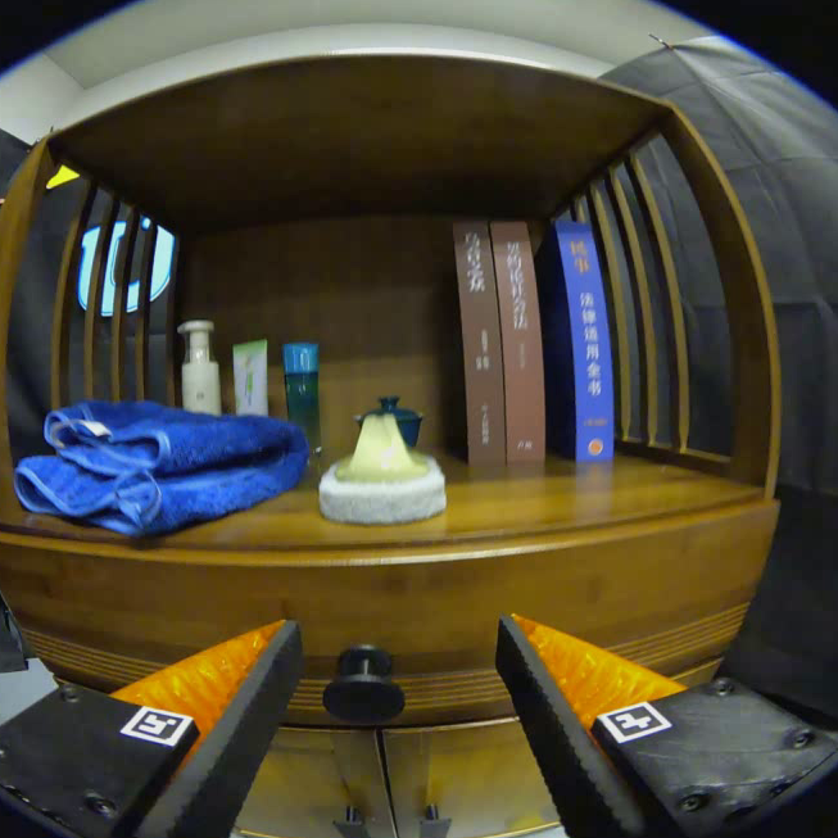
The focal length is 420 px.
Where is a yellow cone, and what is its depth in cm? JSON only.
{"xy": [381, 481], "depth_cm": 22.7}
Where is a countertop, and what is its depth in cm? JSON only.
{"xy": [571, 494], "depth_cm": 25.5}
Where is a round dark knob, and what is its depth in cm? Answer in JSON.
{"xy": [363, 684], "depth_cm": 15.1}
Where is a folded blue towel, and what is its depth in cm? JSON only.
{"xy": [154, 466], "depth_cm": 20.8}
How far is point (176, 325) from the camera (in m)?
0.484
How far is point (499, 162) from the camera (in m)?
0.339
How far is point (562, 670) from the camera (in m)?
0.098
